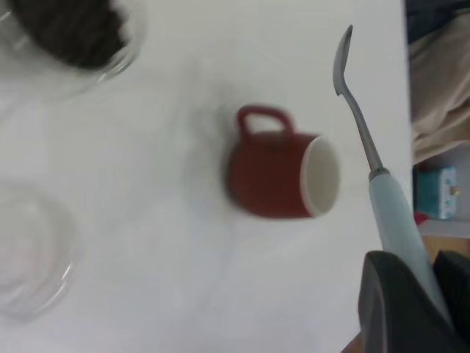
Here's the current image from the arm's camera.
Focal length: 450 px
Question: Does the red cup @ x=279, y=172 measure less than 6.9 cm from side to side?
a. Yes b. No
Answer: b

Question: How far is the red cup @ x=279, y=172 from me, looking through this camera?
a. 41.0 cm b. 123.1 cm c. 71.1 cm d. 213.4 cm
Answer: a

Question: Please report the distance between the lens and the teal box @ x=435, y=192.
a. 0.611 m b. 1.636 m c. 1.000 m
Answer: b

